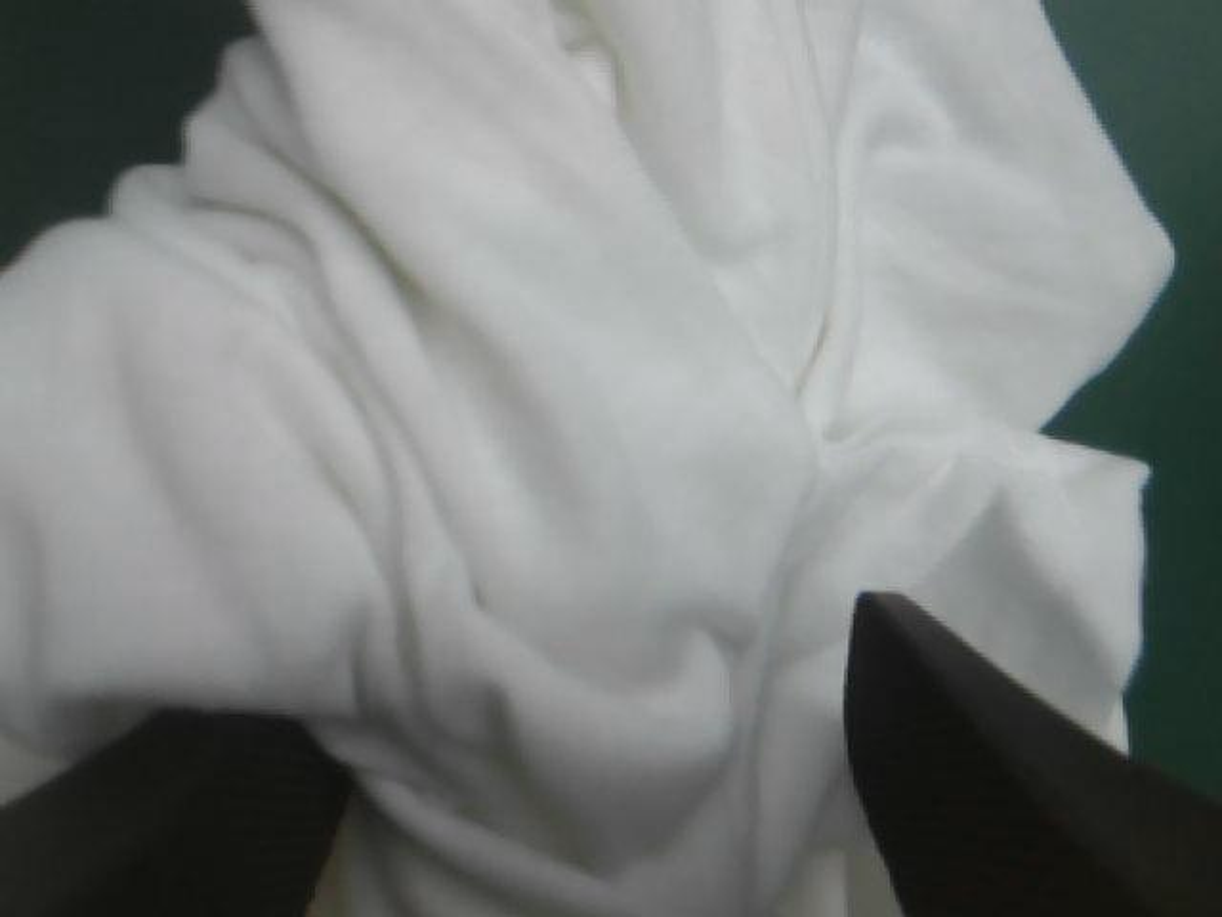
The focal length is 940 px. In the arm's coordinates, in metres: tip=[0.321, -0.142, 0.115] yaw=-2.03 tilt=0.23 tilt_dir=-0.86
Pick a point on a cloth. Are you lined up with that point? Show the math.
Cloth: at (485, 419)
Where the gripper would land: (615, 659)
Error right in the picture ≈ -0.015 m
Error up in the picture ≈ 0.034 m
Picture right, in the arm's axes = (cos(yaw), sin(yaw)) = (cos(-2.03), sin(-2.03)) = (-0.443, -0.896)
Picture up, in the arm's axes = (-sin(yaw), cos(yaw)) = (0.896, -0.443)
Move = error right × picture right + error up × picture up = -0.015 × (-0.443, -0.896) + 0.034 × (0.896, -0.443) = (0.037, -0.002) m
Target = tip + move = (0.321, -0.142) + (0.037, -0.002) = (0.358, -0.144) m
Length of the move = √(0.037² + (-0.002)²) = 0.037 m
Lined up (within 0.02 m)? 0.037 ≥ 0.02, so no
